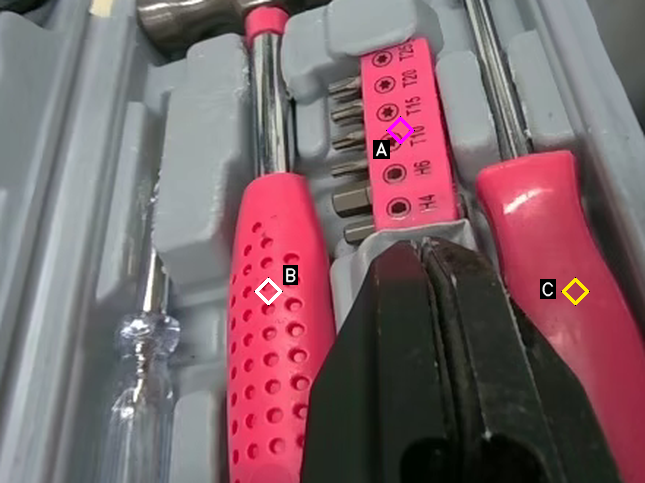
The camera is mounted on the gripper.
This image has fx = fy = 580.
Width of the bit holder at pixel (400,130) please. 16 mm
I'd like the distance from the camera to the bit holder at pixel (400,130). 117 mm
